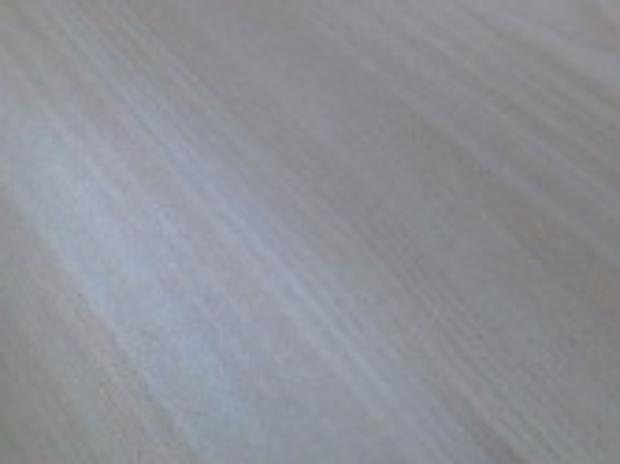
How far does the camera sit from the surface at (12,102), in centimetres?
Approximately 17.1 centimetres
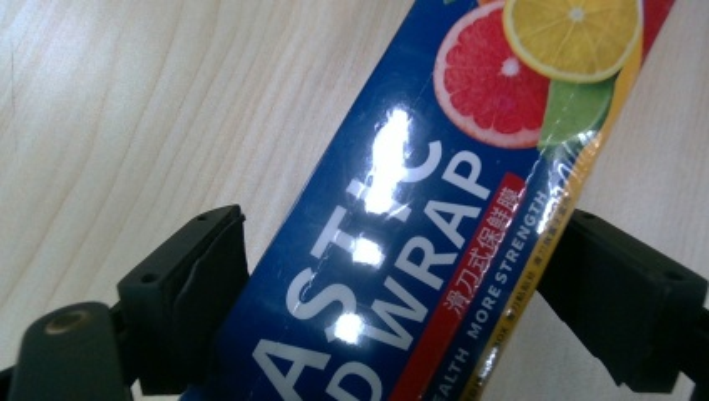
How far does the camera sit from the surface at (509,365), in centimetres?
Approximately 11.4 centimetres
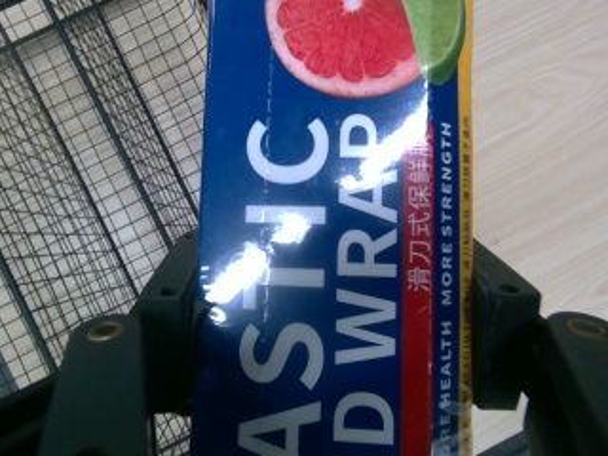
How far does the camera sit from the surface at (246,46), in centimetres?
Approximately 7.6 centimetres
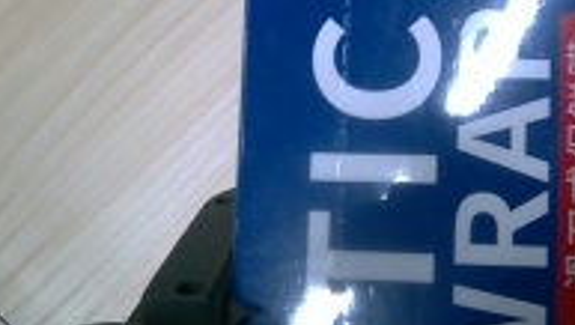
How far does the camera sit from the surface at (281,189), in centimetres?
Approximately 7.7 centimetres
